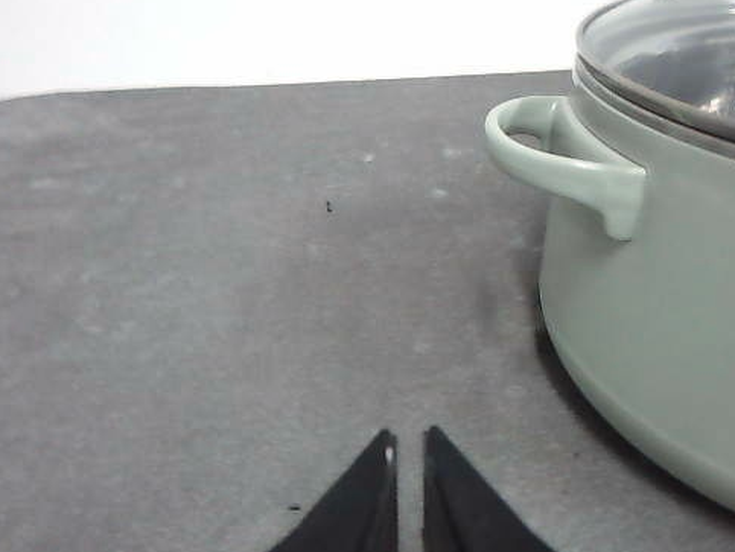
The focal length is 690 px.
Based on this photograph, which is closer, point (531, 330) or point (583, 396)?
point (583, 396)

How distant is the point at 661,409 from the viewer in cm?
22.4

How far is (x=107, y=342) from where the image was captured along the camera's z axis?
0.36 m

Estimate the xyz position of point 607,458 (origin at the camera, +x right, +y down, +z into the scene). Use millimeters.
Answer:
(95, 72, 268)

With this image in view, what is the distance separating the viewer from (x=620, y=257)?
221 millimetres

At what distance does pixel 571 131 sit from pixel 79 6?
1.963 feet

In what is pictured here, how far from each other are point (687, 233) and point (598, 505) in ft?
0.36

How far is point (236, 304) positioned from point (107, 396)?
0.08 metres

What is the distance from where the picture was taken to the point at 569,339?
26.6 centimetres

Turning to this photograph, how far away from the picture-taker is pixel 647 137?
20.2 centimetres

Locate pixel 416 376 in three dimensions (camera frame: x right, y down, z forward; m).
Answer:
(0.023, 0.047, 0.319)

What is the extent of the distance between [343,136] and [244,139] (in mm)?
83

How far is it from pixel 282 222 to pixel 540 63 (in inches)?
15.96

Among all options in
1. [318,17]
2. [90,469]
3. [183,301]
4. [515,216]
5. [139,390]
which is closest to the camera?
[90,469]

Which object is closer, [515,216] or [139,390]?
[139,390]

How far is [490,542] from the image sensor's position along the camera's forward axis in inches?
3.44

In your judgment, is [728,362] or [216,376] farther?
[216,376]

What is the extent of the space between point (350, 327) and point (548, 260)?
0.11m

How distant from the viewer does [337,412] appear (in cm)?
30.1

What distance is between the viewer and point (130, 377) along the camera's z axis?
0.33 meters

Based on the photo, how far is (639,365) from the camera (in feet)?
0.74

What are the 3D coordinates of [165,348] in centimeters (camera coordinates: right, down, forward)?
(-9.9, 3.6, 34.9)

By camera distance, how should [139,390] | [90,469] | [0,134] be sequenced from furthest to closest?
1. [0,134]
2. [139,390]
3. [90,469]
